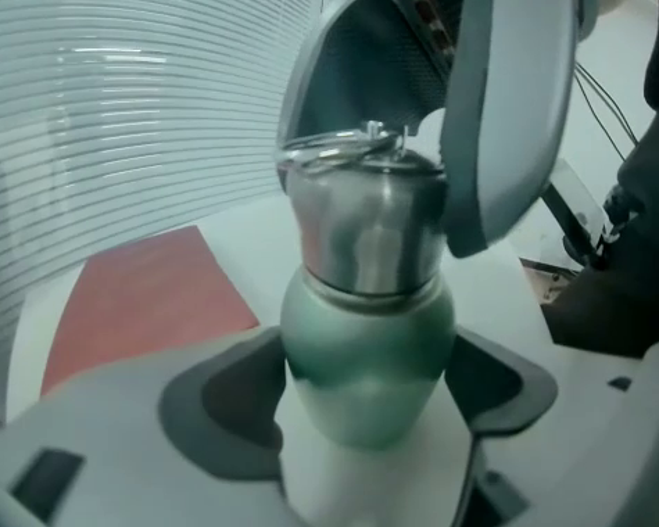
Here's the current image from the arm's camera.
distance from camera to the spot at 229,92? 36.9 cm
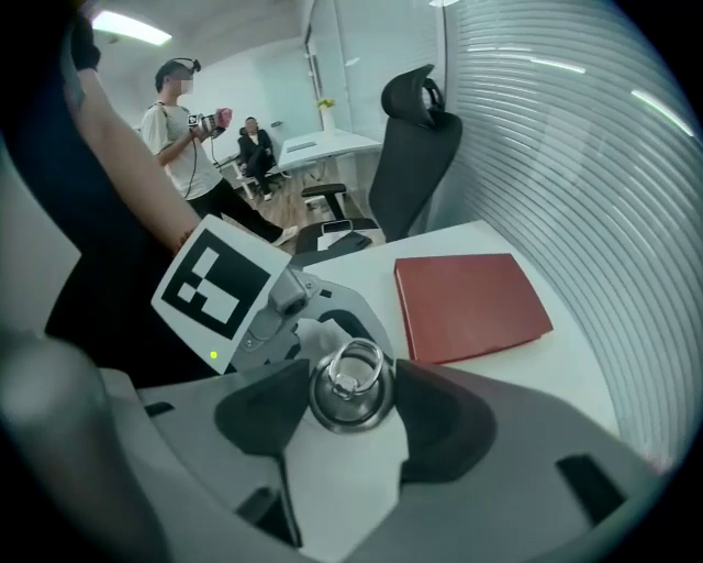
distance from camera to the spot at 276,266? 10.5 cm
